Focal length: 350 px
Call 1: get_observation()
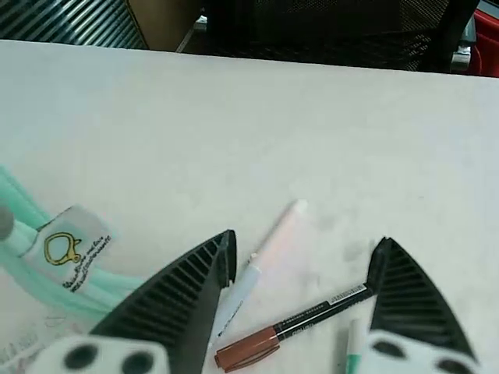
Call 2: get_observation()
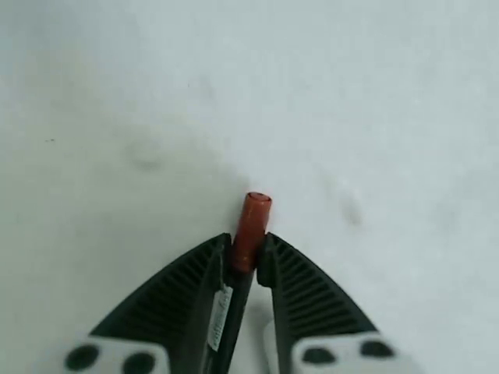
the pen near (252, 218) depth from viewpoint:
12.8 cm.
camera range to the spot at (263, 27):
11.5 cm.
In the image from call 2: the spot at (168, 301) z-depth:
9.6 cm.
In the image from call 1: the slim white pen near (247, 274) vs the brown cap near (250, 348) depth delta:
3.9 cm.
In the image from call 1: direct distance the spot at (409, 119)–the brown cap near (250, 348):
25.6 cm.
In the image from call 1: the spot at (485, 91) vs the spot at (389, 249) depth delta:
23.9 cm.
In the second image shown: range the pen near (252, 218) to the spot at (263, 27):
6.5 cm.
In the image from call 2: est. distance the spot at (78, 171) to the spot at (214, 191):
5.2 cm.
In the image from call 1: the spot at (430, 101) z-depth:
35.4 cm.
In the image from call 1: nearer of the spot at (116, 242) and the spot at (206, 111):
The spot at (116, 242).
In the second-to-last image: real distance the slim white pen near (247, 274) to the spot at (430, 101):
25.4 cm.
